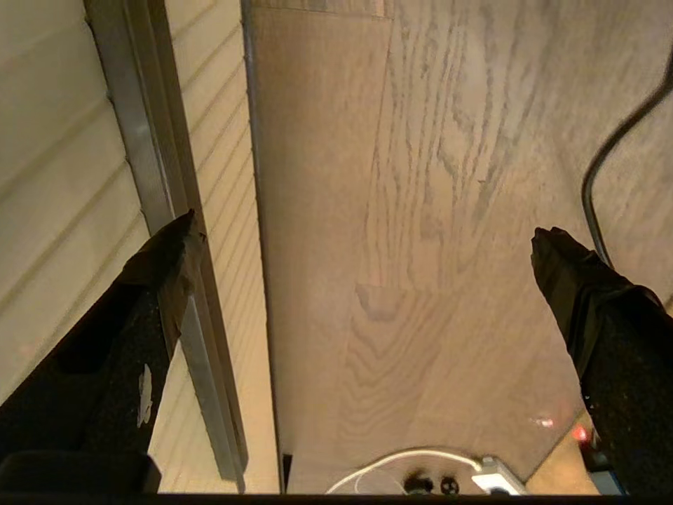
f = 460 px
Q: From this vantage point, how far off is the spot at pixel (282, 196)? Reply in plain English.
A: The camera depth at the spot at pixel (282, 196) is 0.483 meters.
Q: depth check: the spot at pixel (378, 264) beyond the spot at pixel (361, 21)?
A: Yes
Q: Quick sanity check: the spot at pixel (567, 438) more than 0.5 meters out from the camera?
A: Yes
